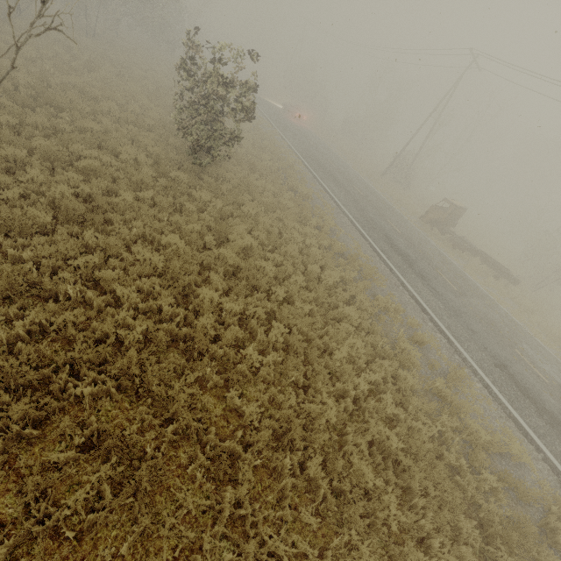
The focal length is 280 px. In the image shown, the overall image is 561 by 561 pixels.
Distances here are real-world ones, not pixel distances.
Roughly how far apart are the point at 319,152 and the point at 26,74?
2051cm

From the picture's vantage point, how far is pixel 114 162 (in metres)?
9.65

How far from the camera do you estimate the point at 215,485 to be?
14.8 feet

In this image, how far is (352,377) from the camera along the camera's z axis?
23.0ft

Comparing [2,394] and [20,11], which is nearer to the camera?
[2,394]

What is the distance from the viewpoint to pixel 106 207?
25.2 feet

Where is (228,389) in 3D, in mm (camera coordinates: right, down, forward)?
(-1076, 2251, 5785)

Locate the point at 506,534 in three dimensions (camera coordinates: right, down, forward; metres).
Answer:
(4.26, 4.78, 5.29)

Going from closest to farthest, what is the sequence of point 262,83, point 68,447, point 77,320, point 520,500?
1. point 68,447
2. point 77,320
3. point 520,500
4. point 262,83

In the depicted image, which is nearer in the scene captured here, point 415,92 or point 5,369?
point 5,369

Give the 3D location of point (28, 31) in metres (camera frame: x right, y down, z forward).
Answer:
(-4.45, -4.39, 4.96)

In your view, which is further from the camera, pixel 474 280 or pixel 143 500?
pixel 474 280

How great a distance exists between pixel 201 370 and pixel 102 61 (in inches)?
895

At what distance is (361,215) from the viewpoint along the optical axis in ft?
56.1

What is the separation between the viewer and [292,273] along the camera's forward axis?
9617 mm

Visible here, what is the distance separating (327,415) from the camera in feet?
18.8

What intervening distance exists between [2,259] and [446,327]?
1346 centimetres

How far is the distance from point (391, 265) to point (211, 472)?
454 inches

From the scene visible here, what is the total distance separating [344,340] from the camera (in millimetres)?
7926

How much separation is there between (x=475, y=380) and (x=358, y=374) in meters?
4.73

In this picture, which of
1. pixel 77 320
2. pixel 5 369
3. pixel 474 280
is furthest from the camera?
pixel 474 280

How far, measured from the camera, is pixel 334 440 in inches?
233
